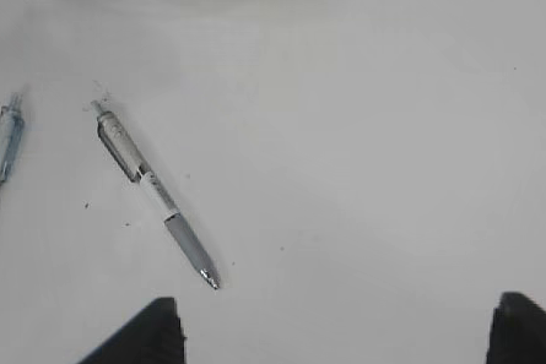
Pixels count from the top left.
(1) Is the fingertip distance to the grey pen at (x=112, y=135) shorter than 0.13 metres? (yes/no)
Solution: no
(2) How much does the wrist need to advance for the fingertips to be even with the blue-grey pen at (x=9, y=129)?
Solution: Around 0.286 metres to go.
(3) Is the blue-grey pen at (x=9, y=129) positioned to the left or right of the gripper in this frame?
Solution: Left.
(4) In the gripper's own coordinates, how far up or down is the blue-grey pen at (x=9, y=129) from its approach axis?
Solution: Go 0.058 metres down.
